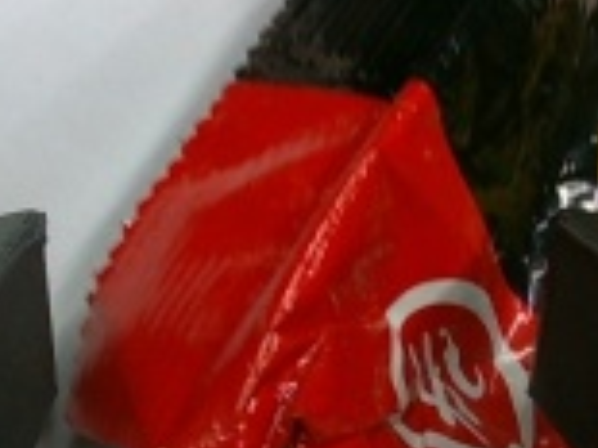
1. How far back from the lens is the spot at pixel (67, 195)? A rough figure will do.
5 inches
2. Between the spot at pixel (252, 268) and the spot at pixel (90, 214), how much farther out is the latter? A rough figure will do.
1 inch
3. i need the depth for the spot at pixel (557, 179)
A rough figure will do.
5 inches
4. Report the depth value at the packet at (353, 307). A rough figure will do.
3 inches
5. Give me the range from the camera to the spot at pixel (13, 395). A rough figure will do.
3 inches
